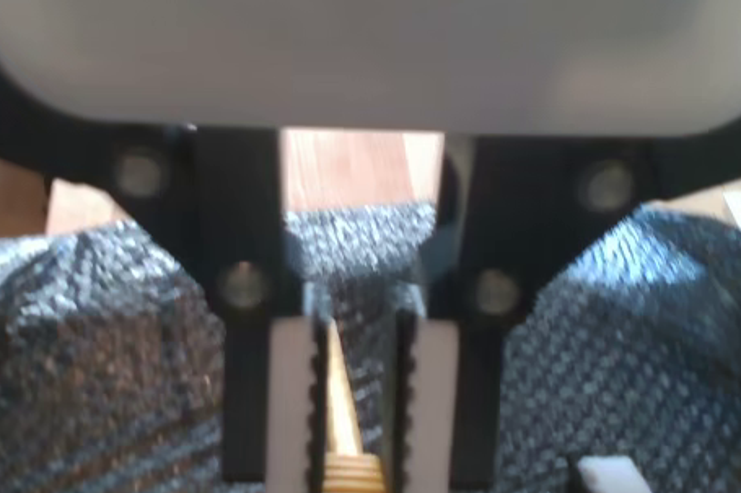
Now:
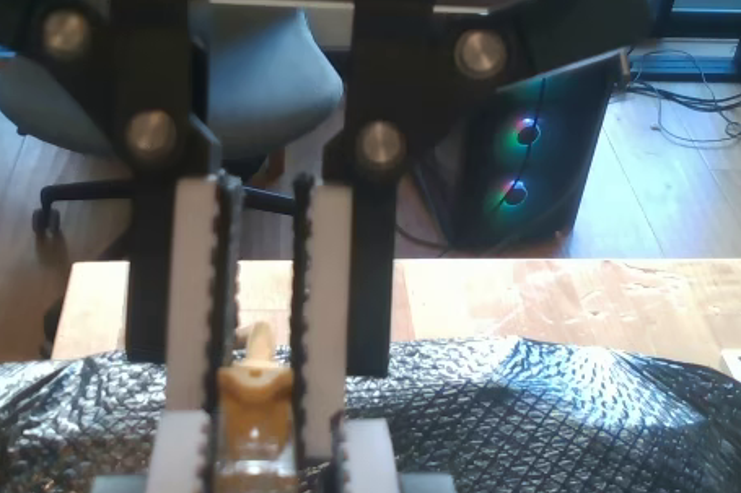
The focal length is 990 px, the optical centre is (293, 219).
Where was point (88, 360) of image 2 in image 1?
[82, 235]
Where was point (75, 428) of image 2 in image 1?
[73, 306]
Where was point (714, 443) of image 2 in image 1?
[715, 295]
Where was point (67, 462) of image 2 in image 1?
[67, 341]
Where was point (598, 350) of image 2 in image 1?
hidden
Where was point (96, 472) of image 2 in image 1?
[97, 350]
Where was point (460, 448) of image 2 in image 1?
hidden
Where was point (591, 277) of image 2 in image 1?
hidden
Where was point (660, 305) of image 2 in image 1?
hidden
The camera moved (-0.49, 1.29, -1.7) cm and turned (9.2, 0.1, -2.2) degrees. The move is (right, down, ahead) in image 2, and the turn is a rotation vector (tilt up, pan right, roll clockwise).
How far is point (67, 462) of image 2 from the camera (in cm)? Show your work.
In image 1: (67, 341)
Lens distortion: small
Corrected for the turn = (67, 341) rotated by (-9.2, -0.1, 2.2) degrees = (50, 498)
Shift in y = 498 - 462 = 36 px
Pixels from centre = 498 - 219 = 279 px
Depth = (focal length * move down - pixels from centre * move ahead) / shift = (990 * 1.29 - 279 * (-1.7)) / 36 = (1277.1 - (-474.3)) / 36 = 1751.4 / 36 = 48.7 cm
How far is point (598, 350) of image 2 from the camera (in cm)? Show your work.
In image 1: hidden, so can't triangulate
Depth by eye: about 56.9 cm
